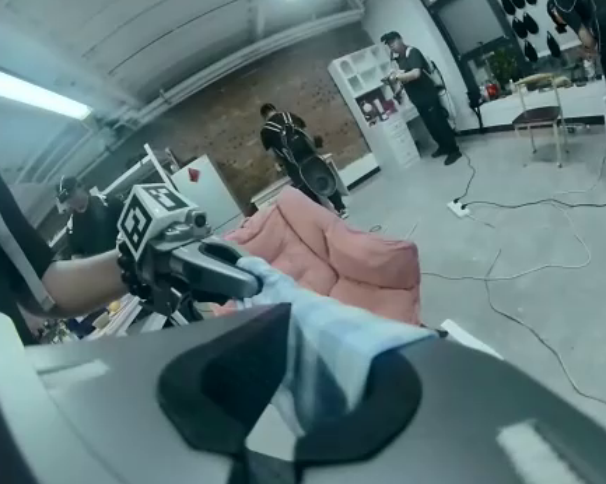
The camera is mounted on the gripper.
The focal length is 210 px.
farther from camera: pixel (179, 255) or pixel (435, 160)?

pixel (435, 160)

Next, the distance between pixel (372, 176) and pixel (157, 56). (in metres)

3.55

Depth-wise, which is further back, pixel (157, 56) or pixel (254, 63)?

pixel (254, 63)

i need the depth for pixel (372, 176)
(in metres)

3.26

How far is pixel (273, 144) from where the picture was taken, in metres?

2.01

